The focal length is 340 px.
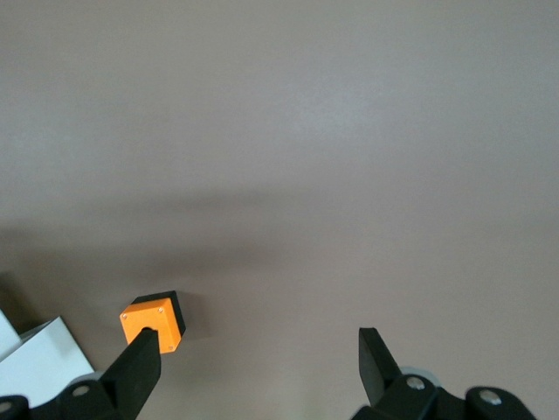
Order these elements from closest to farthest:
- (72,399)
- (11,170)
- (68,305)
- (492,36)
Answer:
(72,399), (492,36), (11,170), (68,305)

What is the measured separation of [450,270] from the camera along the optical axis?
57.3 centimetres

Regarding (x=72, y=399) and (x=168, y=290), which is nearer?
(x=72, y=399)

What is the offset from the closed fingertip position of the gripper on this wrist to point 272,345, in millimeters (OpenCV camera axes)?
(-5, 179, 439)

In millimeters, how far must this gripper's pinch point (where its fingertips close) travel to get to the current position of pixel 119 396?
67

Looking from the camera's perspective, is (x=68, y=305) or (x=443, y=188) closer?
(x=443, y=188)

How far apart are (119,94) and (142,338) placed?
1.586 ft

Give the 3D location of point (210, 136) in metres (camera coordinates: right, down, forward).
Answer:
(-0.112, -0.118, 0.531)

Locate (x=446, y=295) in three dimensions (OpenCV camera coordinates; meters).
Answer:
(0.286, 0.145, 0.582)

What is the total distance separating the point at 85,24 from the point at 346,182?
1.518 ft

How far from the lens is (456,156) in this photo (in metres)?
0.535

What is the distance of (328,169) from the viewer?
54.0 centimetres

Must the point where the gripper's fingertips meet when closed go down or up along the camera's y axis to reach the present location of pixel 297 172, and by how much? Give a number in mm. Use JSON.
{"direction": "up", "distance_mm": 121}

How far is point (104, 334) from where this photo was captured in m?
0.598

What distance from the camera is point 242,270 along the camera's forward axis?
0.574 meters

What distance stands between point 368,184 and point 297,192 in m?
0.115

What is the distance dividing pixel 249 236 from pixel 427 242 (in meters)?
0.298

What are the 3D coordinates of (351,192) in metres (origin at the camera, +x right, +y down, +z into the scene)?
(0.113, -0.031, 0.547)

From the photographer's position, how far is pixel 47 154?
53.7 cm

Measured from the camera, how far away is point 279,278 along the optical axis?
577mm

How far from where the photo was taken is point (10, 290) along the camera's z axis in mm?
581

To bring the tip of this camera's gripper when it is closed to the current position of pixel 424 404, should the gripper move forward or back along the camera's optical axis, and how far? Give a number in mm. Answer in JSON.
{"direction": "back", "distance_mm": 70}

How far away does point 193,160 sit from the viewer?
538mm

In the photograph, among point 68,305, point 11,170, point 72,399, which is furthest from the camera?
point 68,305

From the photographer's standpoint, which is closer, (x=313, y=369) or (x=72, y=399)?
(x=72, y=399)

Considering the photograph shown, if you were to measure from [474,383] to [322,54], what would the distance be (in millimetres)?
635

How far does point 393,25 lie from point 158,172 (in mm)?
424
